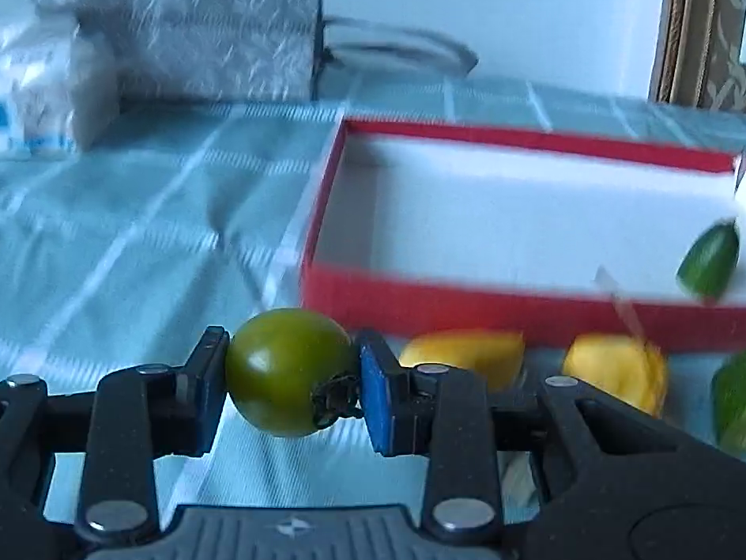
How broad is the green tomato seen at (291, 359) in mm? Roughly is fine. Don't use digits.
twenty-eight millimetres
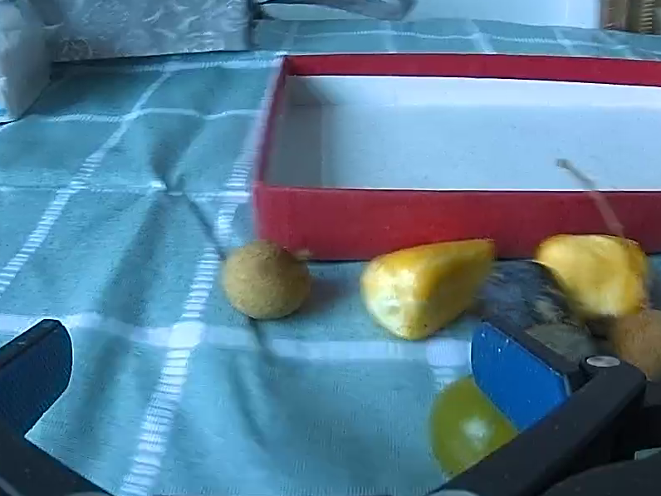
How broad is the brown round fruit seen at (263, 277) in mm? Roughly is fine. Don't use digits.
thirty-one millimetres
